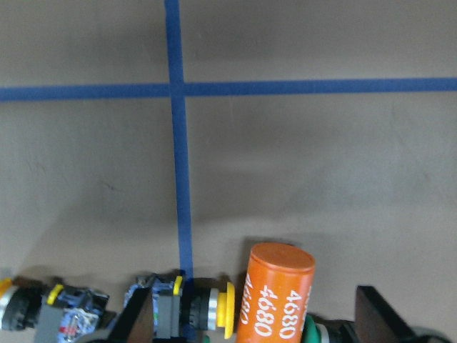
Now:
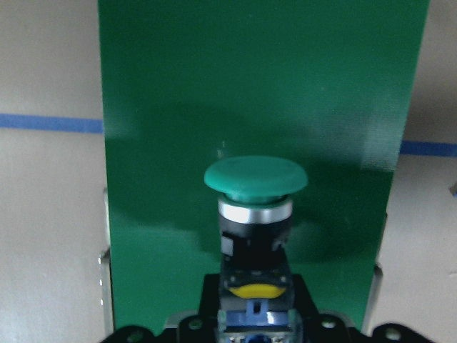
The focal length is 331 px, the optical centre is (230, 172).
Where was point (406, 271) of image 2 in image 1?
out of view
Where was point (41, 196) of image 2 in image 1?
out of view
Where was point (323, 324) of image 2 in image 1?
on the gripper
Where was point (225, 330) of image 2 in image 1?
moved
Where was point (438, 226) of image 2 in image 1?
out of view
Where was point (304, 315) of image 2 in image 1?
on the gripper
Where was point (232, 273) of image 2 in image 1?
moved
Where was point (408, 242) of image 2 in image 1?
out of view
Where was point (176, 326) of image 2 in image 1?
on the gripper
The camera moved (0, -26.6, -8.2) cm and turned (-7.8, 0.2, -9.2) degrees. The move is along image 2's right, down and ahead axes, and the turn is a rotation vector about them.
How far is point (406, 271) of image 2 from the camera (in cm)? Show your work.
In image 1: out of view, so can't triangulate
Estimated depth ≈ 28.3 cm
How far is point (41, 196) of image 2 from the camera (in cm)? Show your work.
In image 1: out of view, so can't triangulate
Estimated depth ≈ 25.6 cm
